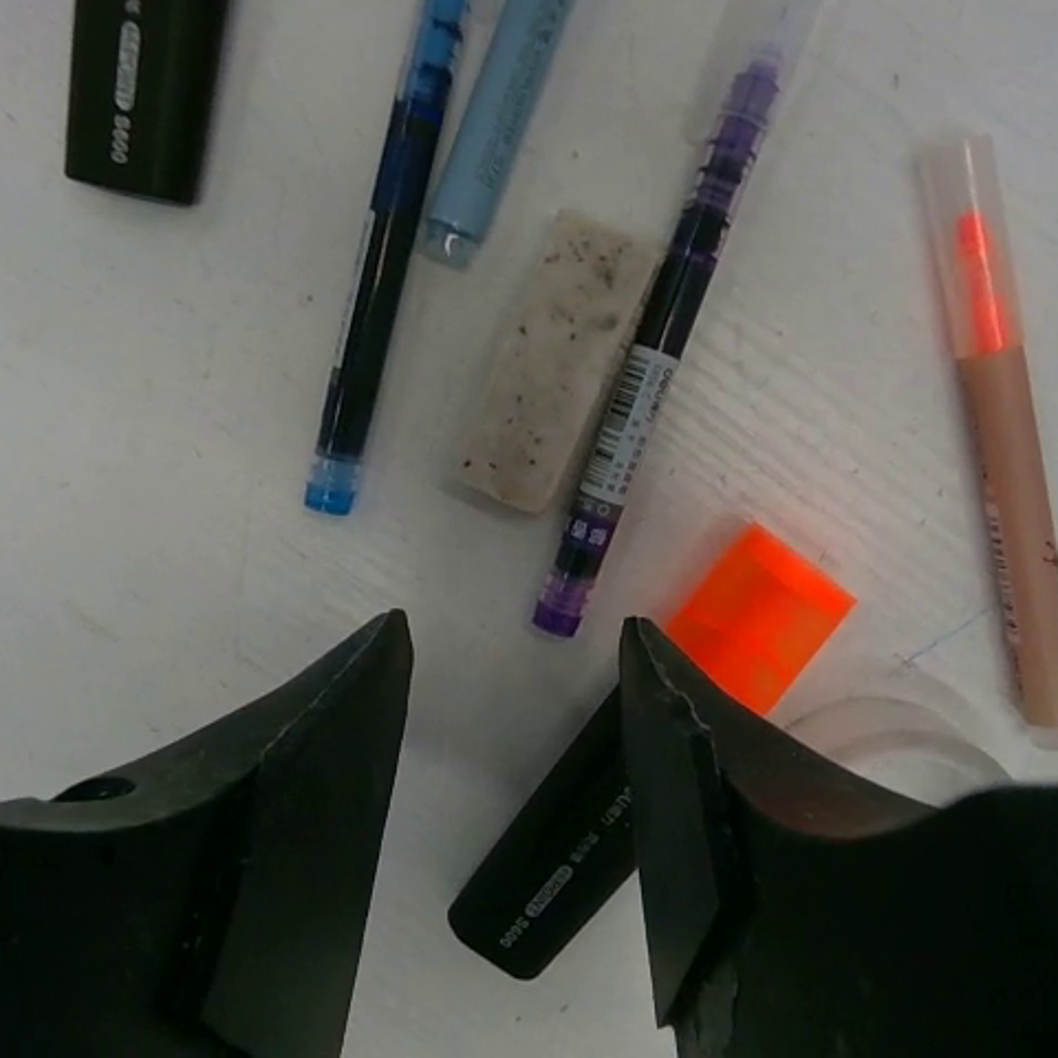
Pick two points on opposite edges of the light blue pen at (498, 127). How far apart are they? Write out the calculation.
True size ≈ 1.1 cm
Endpoints: (465, 115), (523, 137)
Size in the image = √((523 - 465)² + (137 - 115)²) = 62 px
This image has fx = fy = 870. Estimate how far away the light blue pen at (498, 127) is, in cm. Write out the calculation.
Distance from the camera = focal length × true size / size in the image = 870 × 1.1 / 62 = 15.4 cm
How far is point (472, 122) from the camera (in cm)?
15.6
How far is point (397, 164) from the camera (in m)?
0.16
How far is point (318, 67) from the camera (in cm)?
16.3
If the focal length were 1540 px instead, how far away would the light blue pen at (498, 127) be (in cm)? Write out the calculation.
Distance from the camera = focal length × true size / size in the image = 1540 × 1.1 / 62 = 27.3 cm
